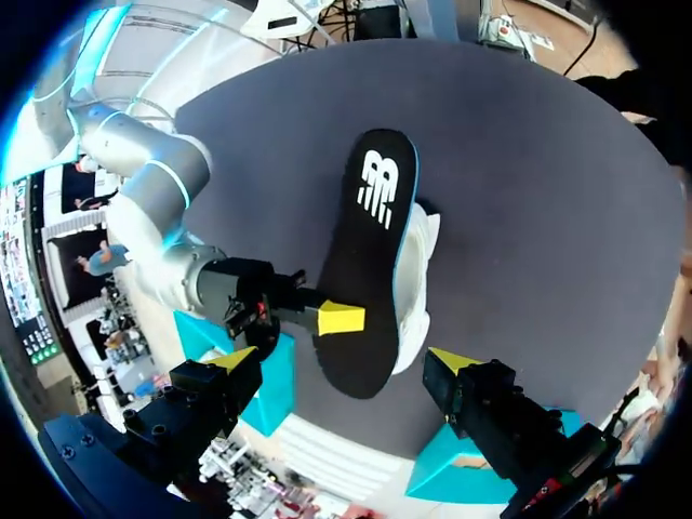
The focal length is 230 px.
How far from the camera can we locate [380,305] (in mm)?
188

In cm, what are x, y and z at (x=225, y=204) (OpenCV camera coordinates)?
(-29.7, -15.1, 50.6)

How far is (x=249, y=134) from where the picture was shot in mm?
425

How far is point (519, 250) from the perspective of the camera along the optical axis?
0.901 ft

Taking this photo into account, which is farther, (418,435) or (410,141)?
(418,435)

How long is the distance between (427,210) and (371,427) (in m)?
0.54

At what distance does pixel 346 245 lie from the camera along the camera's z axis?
18.7cm

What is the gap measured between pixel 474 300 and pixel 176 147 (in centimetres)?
50.4

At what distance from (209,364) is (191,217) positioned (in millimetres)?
692

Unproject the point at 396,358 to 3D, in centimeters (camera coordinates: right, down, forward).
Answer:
(4.8, 8.5, 19.2)

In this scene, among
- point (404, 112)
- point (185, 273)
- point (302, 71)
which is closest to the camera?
point (185, 273)

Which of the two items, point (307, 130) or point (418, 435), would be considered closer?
point (307, 130)

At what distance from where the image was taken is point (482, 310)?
0.32 metres

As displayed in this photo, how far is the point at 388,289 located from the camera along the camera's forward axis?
0.594ft

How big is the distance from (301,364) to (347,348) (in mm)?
376

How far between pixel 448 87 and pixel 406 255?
0.926ft

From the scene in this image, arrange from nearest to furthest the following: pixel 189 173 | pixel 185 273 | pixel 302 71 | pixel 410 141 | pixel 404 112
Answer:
pixel 410 141 < pixel 185 273 < pixel 189 173 < pixel 404 112 < pixel 302 71

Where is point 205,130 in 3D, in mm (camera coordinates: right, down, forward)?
(-395, -386, 484)

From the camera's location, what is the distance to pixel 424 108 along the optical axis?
27.9cm

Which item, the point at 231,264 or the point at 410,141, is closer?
the point at 410,141

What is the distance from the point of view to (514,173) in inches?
9.83

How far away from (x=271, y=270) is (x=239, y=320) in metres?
0.09

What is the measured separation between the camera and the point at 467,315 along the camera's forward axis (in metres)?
0.34
